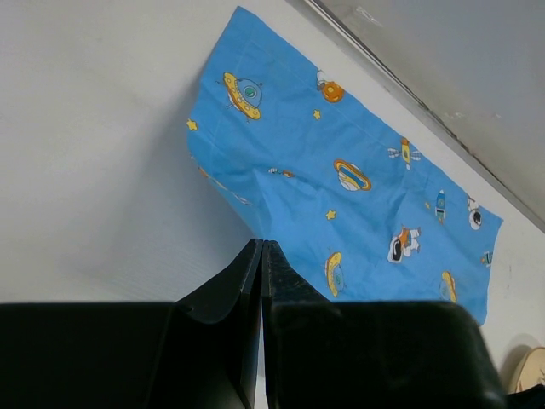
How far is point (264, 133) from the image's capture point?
366 mm

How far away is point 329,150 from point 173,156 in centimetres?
18.9

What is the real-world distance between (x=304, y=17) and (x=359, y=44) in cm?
9.3

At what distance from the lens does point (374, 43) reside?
1.499 ft

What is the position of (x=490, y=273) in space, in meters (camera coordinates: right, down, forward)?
(0.370, 0.109, 0.564)

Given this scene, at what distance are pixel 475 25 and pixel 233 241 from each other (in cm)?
37.5

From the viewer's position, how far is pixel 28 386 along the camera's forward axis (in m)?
0.03

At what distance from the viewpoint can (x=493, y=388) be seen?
0.03m

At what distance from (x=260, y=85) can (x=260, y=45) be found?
0.05m

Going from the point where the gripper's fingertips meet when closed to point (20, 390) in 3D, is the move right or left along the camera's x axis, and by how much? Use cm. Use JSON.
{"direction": "left", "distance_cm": 1.6}

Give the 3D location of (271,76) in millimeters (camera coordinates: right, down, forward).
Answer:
(-4, -151, 377)

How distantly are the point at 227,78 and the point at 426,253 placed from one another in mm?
360

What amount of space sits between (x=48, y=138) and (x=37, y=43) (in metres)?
0.08

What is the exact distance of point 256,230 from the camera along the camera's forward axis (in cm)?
33.7

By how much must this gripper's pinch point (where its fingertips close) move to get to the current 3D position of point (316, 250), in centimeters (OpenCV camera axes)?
(5.3, 3.1, 23.1)

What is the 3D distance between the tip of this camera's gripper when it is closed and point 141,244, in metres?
0.18

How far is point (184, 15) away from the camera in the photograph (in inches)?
13.08

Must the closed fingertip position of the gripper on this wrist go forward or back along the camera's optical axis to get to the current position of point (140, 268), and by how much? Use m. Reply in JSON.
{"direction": "forward", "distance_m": 0.144}

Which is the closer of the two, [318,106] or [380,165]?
[318,106]

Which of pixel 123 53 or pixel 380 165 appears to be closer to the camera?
pixel 123 53

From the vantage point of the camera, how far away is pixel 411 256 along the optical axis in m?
0.46

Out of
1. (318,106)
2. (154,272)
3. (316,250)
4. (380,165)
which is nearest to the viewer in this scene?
(154,272)

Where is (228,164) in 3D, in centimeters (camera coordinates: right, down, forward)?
(-4.7, -4.5, 33.9)

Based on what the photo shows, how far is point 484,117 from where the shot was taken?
0.51 m

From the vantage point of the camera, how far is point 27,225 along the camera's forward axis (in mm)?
256

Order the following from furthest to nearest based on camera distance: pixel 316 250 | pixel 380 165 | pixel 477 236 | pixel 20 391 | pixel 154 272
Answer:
pixel 477 236 → pixel 380 165 → pixel 316 250 → pixel 154 272 → pixel 20 391

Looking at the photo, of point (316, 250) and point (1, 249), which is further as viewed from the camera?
point (316, 250)
